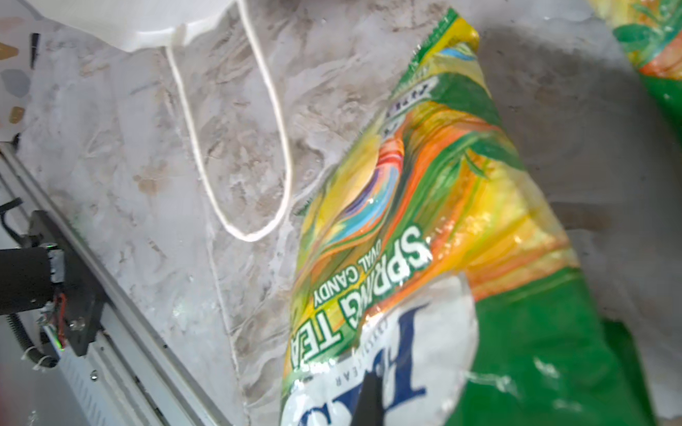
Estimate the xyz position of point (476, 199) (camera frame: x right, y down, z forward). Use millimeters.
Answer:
(31, -3, 76)

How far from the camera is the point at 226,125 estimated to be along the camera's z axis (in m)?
0.28

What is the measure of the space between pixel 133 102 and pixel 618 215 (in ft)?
1.33

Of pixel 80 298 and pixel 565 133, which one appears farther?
pixel 80 298

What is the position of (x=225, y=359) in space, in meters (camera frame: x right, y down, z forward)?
(-0.081, 0.098, 0.270)

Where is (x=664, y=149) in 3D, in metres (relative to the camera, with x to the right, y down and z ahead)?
(0.123, -0.022, 0.116)

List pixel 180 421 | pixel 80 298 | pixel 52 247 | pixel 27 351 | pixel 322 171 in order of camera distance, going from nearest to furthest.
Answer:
1. pixel 322 171
2. pixel 180 421
3. pixel 80 298
4. pixel 52 247
5. pixel 27 351

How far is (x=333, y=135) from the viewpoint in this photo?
0.21 meters

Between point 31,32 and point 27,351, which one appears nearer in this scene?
point 27,351

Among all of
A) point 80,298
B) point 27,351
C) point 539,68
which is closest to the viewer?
point 539,68

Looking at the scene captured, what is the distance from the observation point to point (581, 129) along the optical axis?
13.2 cm

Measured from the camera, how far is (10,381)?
1.741ft

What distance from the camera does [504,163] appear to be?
75 millimetres

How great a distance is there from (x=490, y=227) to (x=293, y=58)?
0.20 meters

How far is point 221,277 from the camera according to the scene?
27.5 cm

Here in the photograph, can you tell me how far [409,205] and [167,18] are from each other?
16.2cm

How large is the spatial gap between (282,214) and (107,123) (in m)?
0.28

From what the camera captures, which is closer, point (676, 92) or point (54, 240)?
point (676, 92)

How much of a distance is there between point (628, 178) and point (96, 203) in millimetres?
464

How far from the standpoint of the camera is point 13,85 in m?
0.59

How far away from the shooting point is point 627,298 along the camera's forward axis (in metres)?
0.12

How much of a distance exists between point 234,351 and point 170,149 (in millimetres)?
171

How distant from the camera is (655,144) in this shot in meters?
0.12
